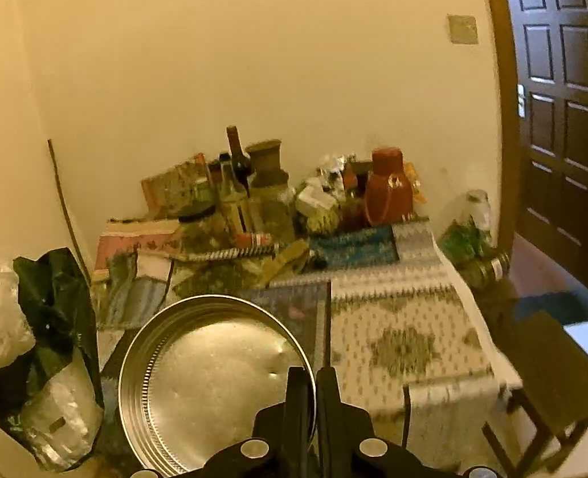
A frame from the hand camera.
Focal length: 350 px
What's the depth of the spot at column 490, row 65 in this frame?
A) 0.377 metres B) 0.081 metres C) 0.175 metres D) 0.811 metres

D) 0.811 metres

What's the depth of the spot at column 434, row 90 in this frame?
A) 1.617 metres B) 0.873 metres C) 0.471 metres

B) 0.873 metres

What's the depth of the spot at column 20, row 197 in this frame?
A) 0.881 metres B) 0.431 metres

A) 0.881 metres

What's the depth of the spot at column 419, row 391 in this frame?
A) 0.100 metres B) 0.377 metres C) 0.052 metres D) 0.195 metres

B) 0.377 metres

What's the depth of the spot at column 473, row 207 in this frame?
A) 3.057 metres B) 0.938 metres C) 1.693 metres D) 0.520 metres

B) 0.938 metres

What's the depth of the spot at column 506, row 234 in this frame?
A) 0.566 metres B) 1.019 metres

B) 1.019 metres

